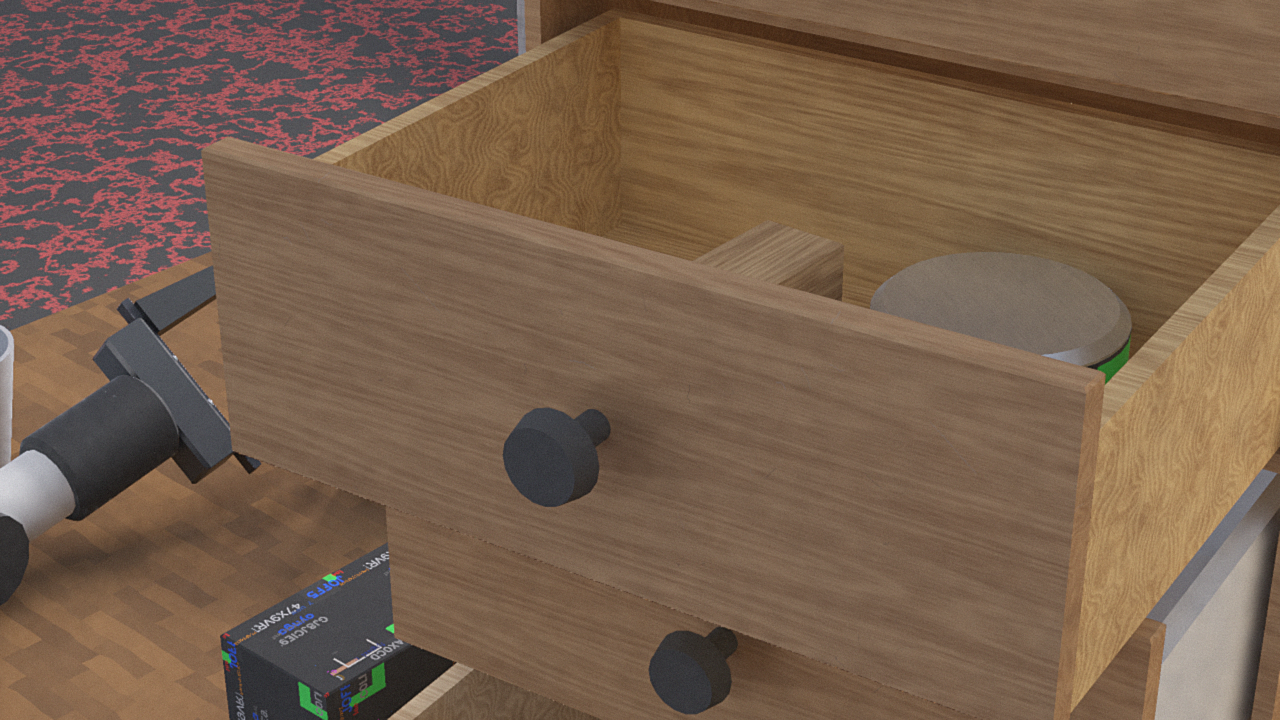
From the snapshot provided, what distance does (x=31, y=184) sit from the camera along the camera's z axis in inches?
157.18

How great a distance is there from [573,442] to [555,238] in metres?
0.057

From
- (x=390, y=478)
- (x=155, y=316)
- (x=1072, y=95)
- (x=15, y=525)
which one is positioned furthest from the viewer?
(x=155, y=316)

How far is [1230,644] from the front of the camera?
73.4cm

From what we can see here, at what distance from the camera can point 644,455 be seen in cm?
62.1

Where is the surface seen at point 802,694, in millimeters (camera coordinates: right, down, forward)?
(53, 109, 725)

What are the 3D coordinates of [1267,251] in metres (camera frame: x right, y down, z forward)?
(0.182, -0.032, 0.649)

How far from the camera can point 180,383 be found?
1.339 metres

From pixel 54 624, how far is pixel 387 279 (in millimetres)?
684

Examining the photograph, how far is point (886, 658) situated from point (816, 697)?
0.125 metres

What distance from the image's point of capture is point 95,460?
1281 mm

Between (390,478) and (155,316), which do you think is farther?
(155,316)

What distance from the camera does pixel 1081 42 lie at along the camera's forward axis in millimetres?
685

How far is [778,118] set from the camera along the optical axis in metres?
0.812

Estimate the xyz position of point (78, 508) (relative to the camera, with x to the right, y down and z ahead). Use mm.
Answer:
(-323, 85, 1286)

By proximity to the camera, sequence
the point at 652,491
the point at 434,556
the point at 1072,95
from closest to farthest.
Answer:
the point at 652,491 → the point at 434,556 → the point at 1072,95

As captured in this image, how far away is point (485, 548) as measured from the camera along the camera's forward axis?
0.781 meters

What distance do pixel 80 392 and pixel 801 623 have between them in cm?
98.3

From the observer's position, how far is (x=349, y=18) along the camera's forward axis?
15.677ft

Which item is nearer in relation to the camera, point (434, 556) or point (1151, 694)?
point (1151, 694)

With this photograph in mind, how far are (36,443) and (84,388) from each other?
0.231 m

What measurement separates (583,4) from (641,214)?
8.5cm

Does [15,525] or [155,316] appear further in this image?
[155,316]
